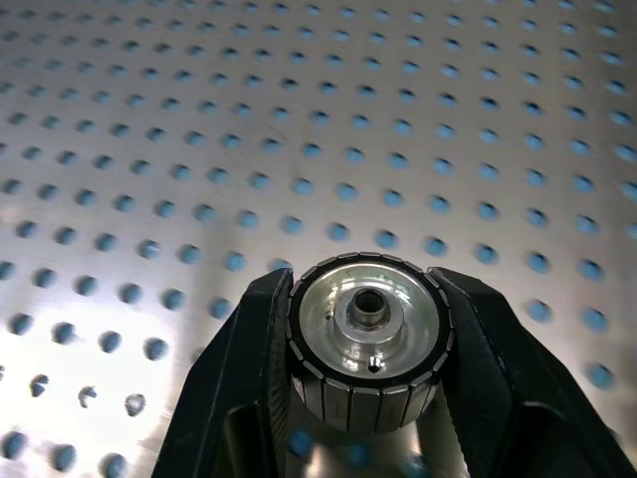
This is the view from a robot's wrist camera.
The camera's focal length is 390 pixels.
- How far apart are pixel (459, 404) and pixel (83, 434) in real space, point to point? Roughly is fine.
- roughly 11 cm
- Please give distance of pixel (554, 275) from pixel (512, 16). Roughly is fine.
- roughly 13 cm
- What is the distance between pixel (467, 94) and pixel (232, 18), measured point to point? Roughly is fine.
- roughly 12 cm
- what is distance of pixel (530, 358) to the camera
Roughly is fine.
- roughly 6 cm
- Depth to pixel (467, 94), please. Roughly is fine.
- roughly 17 cm
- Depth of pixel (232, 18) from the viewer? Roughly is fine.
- roughly 20 cm
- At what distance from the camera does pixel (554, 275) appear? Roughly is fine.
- roughly 13 cm
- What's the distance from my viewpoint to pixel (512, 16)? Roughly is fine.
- roughly 19 cm
